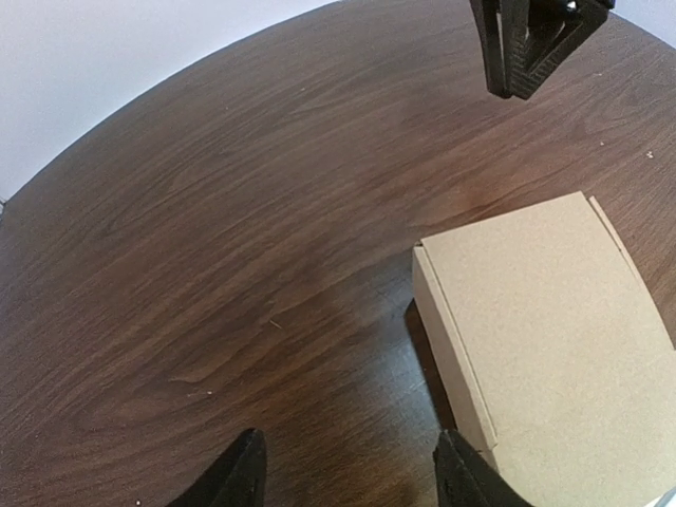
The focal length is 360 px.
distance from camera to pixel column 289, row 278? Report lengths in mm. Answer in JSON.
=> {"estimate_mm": 241}
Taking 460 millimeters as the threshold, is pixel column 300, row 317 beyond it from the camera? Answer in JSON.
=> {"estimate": false}
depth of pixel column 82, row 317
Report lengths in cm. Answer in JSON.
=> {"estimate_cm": 25.3}
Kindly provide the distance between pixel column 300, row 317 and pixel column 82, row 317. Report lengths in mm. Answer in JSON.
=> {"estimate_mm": 207}
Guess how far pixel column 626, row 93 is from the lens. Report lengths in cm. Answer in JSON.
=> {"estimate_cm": 32.4}
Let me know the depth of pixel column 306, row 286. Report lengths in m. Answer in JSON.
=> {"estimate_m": 0.235}
